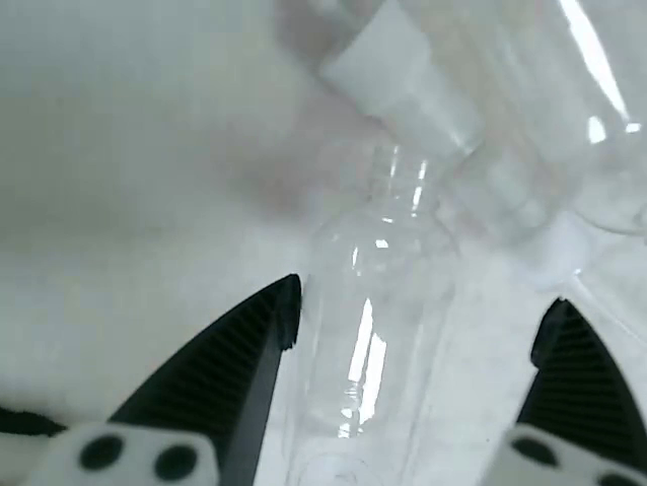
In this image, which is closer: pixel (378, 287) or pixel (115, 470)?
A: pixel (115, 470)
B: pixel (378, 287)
A: pixel (115, 470)

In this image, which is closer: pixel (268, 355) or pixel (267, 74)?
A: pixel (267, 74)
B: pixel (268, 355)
B: pixel (268, 355)

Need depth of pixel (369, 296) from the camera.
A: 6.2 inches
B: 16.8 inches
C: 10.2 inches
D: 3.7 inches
A: 6.2 inches

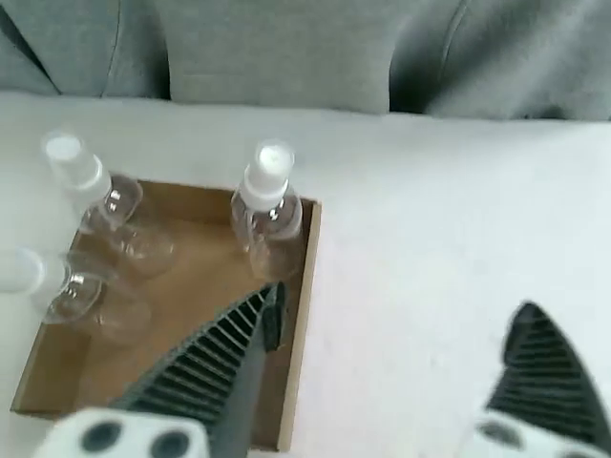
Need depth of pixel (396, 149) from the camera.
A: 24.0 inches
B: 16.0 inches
B: 16.0 inches

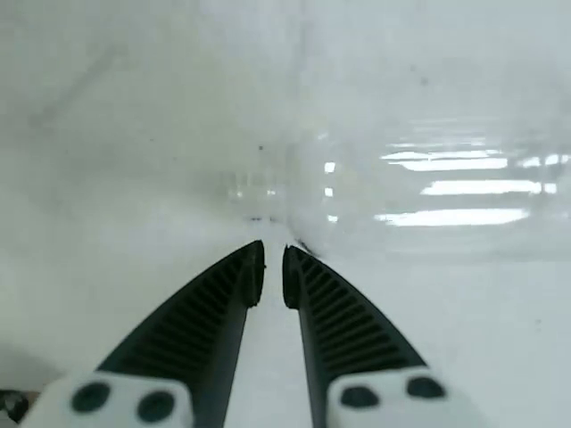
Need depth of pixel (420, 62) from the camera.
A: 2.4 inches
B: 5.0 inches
B: 5.0 inches

